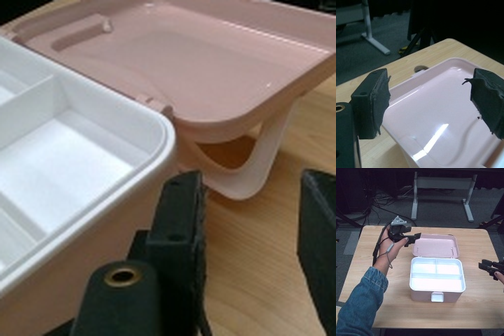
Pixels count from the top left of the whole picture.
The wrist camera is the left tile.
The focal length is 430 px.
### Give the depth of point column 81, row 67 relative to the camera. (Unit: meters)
About 0.286 m.

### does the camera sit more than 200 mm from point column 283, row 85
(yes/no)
Yes.

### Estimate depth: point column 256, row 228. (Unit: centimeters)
About 30.4 cm.

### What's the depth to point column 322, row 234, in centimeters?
About 7.9 cm.

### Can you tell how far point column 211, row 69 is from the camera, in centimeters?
About 30.4 cm.

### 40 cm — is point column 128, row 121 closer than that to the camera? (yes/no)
Yes.

